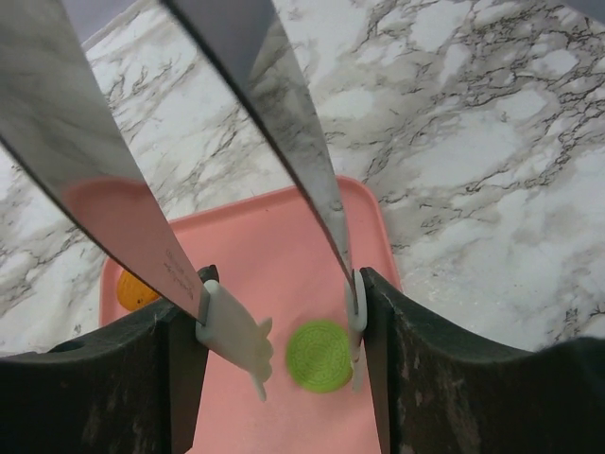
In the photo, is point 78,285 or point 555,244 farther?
point 78,285

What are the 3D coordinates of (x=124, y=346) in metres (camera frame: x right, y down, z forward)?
(-0.036, 0.023, 0.072)

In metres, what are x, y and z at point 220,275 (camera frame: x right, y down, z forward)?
(-0.063, 0.034, 0.276)

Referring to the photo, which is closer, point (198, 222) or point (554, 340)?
point (554, 340)

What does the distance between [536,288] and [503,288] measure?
0.019 meters

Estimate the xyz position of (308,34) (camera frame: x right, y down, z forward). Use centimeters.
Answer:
(0.3, -18.0, 33.9)

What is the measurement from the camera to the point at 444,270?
240 mm

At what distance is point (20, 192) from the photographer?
0.366m

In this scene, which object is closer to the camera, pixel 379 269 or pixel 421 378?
pixel 421 378

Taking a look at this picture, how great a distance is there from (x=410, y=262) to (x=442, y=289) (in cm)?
2.7

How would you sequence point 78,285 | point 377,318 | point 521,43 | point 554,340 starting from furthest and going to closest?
1. point 78,285
2. point 521,43
3. point 554,340
4. point 377,318

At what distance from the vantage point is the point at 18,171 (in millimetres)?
377

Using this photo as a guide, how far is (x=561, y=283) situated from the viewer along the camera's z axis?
0.221 metres

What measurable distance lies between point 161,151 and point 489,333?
0.982 feet

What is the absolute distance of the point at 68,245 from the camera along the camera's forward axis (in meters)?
0.327

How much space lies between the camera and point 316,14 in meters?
0.346

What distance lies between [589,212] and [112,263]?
1.125 ft

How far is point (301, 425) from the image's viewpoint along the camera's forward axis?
0.747 ft

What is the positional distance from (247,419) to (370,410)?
79 millimetres

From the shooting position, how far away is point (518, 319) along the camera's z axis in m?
0.220

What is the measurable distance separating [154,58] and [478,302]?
1.245 ft

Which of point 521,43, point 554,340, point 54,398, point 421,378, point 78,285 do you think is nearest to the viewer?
point 54,398

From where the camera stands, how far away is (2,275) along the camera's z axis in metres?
0.335
